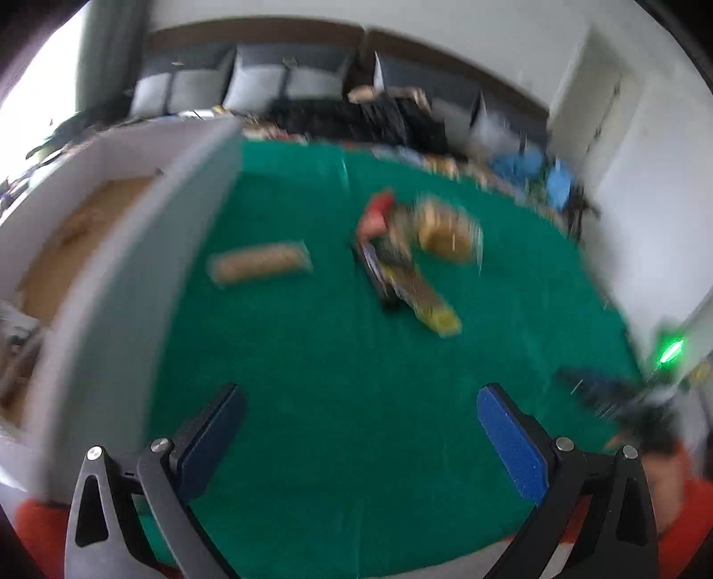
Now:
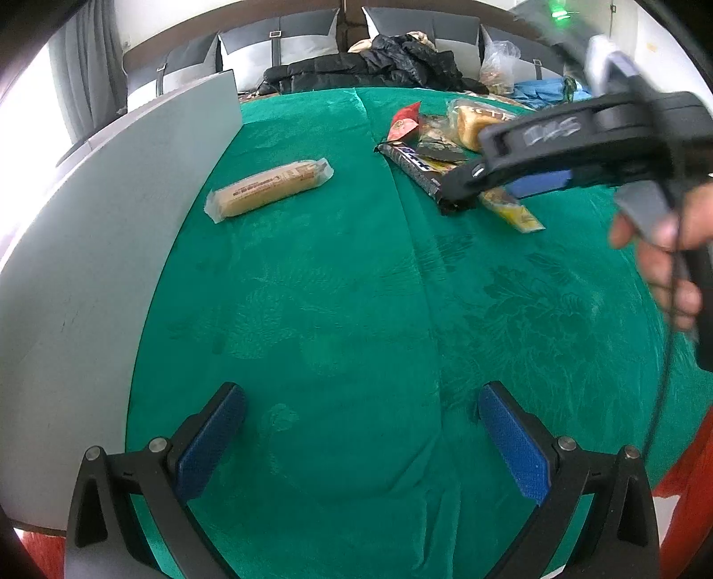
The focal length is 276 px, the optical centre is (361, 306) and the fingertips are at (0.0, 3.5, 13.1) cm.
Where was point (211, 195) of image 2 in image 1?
[211, 257]
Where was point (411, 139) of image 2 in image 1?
[376, 237]
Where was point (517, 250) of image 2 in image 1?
[430, 351]
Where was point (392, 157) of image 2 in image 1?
[358, 253]
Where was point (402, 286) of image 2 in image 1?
[345, 369]
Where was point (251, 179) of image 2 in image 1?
[244, 251]
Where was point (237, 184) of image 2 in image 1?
[233, 252]
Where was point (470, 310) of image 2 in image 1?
[387, 392]
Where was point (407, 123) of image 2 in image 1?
[377, 218]
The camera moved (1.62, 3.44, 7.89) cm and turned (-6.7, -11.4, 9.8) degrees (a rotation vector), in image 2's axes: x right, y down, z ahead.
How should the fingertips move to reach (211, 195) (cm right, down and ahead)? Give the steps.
In image 1: (211, 257)
Lens distortion: too large to triangulate
Depth ≈ 18.3 cm
Right of the camera ≈ -11.9 cm
Down from the camera ≈ -8.8 cm
From the fingertips = (right, down, depth) - fingertips = (-11.9, -8.8, 18.3) - (0.0, 3.5, 13.1) = (-11.9, -12.3, 5.2) cm
Is that point where the fingertips would close? no
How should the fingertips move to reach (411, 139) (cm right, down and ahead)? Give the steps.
In image 1: (376, 237)
Lens distortion: too large to triangulate
Depth ≈ 24.1 cm
Right of the camera ≈ 5.1 cm
Down from the camera ≈ -17.0 cm
From the fingertips = (right, down, depth) - fingertips = (5.1, -17.0, 24.1) - (0.0, 3.5, 13.1) = (5.1, -20.5, 11.0) cm
Is that point where the fingertips would close? no
